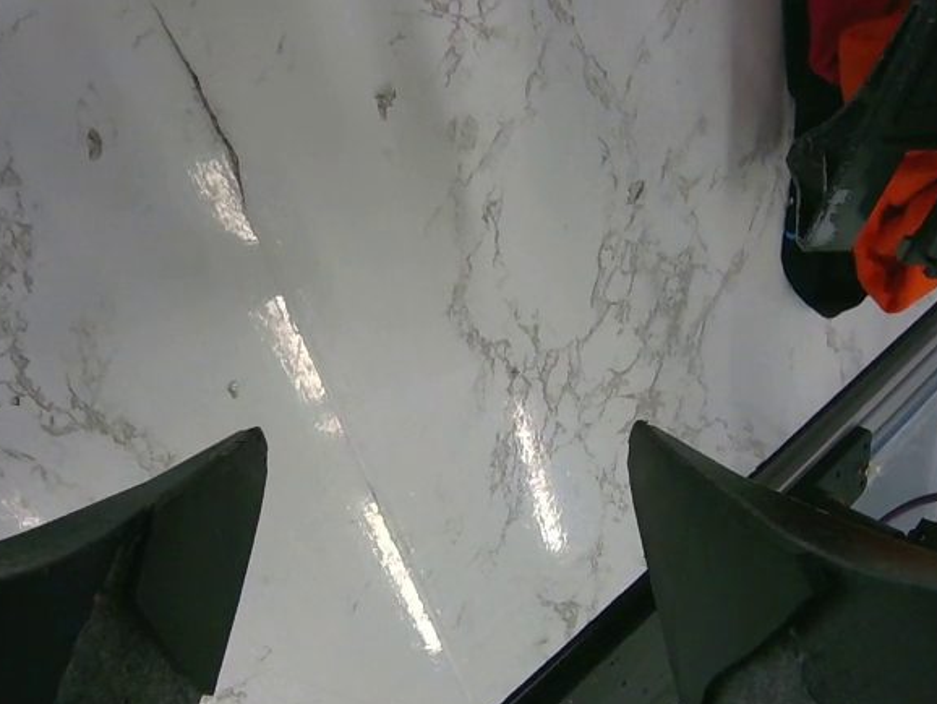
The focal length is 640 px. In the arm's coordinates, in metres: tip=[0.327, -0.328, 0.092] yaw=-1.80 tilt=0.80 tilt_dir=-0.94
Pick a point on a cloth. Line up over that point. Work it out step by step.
Cloth: pixel (923, 174)
Spot straight below the gripper: (312, 358)
Offset right in the image ≈ 0.291 m
Offset up in the image ≈ 0.057 m
Image right, in the arm's axes = (cos(yaw), sin(yaw)) = (cos(-1.80), sin(-1.80)) = (-0.227, -0.974)
Image up, in the arm's axes = (-sin(yaw), cos(yaw)) = (0.974, -0.227)
Move = offset right · image right + offset up · image up = 0.291 · (-0.227, -0.974) + 0.057 · (0.974, -0.227) = (-0.011, -0.296) m
Goal = tip + move = (0.327, -0.328) + (-0.011, -0.296) = (0.316, -0.624) m
Distance to move = √((-0.011)² + (-0.296)²) = 0.296 m
Lined up before moving (within 0.02 m)? 0.296 ≥ 0.02, so no
